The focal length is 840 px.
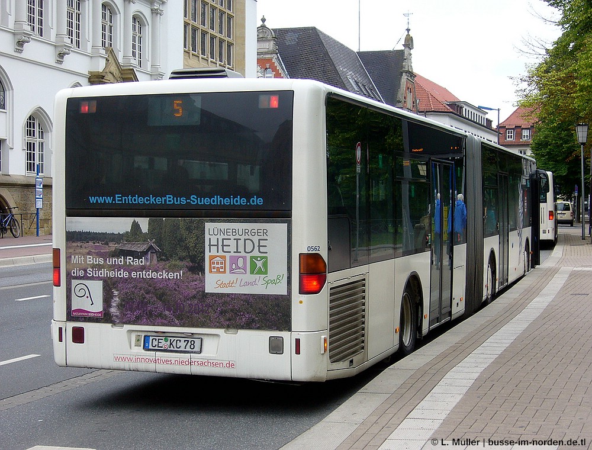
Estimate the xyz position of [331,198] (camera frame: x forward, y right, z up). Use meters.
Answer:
(6.67, 0.28, 0.21)

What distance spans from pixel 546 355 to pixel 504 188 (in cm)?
780

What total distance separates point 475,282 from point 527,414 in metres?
7.34

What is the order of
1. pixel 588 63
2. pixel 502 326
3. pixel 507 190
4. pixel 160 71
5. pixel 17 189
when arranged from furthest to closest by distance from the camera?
pixel 160 71 > pixel 17 189 > pixel 588 63 > pixel 507 190 > pixel 502 326

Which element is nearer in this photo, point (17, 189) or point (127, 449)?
point (127, 449)

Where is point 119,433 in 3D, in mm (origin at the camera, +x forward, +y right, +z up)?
(6203, -1304, -1536)

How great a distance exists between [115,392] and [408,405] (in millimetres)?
2811

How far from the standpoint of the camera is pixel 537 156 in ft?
234

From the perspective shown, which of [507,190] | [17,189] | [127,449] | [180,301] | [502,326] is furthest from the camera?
[17,189]

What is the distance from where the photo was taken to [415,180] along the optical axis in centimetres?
927

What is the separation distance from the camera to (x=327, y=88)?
6684mm

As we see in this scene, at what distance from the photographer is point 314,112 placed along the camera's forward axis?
21.3ft

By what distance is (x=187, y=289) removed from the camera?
22.0ft

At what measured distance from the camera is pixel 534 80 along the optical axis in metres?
37.5

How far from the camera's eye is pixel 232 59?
6312cm

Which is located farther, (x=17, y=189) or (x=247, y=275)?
(x=17, y=189)

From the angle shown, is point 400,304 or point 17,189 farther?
point 17,189

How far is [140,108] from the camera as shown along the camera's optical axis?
692 cm

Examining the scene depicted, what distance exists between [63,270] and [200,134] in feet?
5.46

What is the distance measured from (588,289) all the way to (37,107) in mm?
27030

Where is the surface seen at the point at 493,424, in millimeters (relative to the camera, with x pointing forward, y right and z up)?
(5750, 1351, -1363)

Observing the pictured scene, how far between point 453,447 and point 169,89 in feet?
11.8

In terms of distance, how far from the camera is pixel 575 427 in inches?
223
